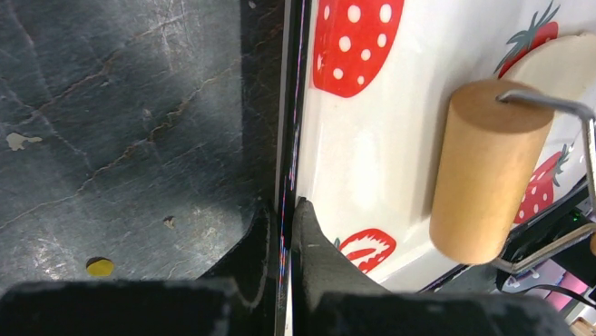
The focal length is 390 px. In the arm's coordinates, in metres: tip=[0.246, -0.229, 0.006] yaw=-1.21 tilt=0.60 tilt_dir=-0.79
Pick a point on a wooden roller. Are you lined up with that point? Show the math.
Wooden roller: pixel (497, 131)
Spot straight below the gripper: (280, 201)
Gap right in the image ≈ 0.085 m
Gap up in the image ≈ 0.019 m
Image right, in the arm's axes = (cos(yaw), sin(yaw)) = (cos(-1.21), sin(-1.21)) = (0.353, -0.936)
Image up, in the arm's axes = (-sin(yaw), cos(yaw)) = (0.936, 0.353)
Move = gap right × image right + gap up × image up = 0.085 × (0.353, -0.936) + 0.019 × (0.936, 0.353) = (0.048, -0.073) m
Goal = tip + move = (0.246, -0.229) + (0.048, -0.073) = (0.294, -0.302) m
Distance to move = √(0.048² + (-0.073)²) = 0.087 m
Lined up (within 0.02 m)? 0.087 ≥ 0.02, so no
